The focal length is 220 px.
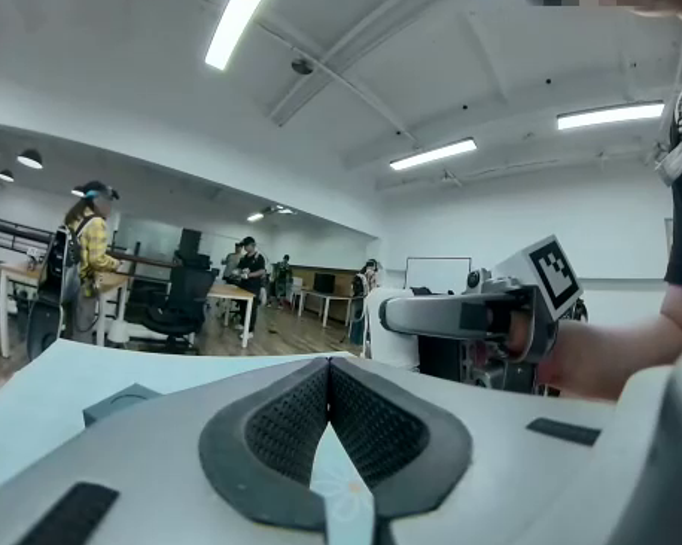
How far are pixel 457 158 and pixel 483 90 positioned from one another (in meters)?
1.290

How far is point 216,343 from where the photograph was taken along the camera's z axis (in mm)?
2660

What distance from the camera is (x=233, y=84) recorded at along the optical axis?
2.294 m

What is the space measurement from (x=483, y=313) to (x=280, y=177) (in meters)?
3.507

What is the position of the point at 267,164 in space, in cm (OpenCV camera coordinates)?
(-109.5, -160.3, 300.4)

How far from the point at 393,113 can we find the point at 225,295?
330.7 centimetres

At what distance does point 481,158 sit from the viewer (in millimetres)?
3006

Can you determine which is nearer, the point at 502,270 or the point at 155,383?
the point at 502,270

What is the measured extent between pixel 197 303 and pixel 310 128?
3065mm

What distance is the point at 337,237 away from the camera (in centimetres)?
603.7

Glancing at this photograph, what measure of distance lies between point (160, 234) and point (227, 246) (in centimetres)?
227.5

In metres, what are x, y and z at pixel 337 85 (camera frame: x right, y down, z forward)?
(-0.017, -2.348, 2.278)

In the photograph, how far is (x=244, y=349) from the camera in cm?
272.7

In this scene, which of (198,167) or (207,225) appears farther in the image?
(207,225)

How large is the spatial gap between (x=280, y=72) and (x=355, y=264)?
157.72 inches

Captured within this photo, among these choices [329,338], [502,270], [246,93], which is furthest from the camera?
[329,338]

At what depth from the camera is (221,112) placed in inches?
95.02

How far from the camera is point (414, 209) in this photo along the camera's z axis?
14.136 ft

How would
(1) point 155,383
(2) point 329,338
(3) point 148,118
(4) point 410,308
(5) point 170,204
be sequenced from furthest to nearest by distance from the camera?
(5) point 170,204 → (2) point 329,338 → (3) point 148,118 → (1) point 155,383 → (4) point 410,308

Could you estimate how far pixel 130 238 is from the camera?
4999mm

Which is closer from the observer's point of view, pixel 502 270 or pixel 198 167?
pixel 502 270

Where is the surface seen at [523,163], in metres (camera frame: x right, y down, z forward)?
(2.693, -1.512, 2.560)

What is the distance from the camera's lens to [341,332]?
4636mm
